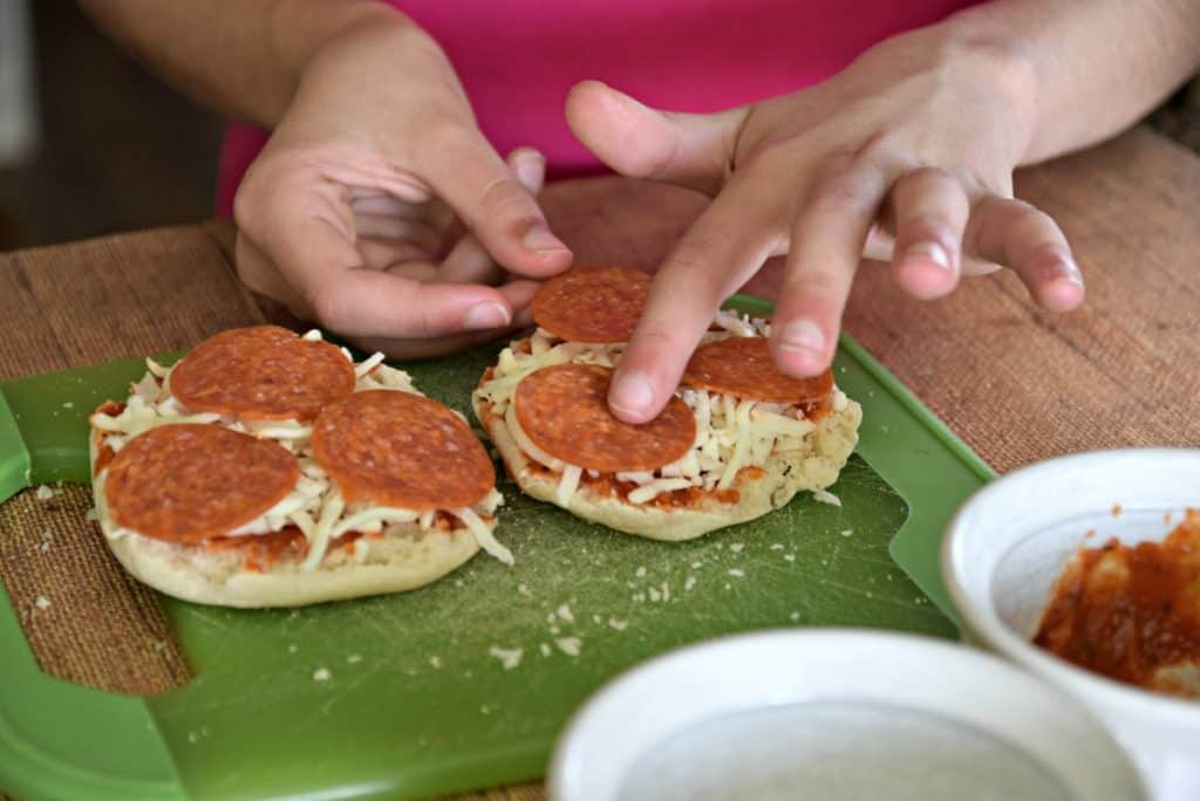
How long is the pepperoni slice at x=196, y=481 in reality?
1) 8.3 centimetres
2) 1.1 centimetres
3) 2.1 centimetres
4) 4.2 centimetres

4

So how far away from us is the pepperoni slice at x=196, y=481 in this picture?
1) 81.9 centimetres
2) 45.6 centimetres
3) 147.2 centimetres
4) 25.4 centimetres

2

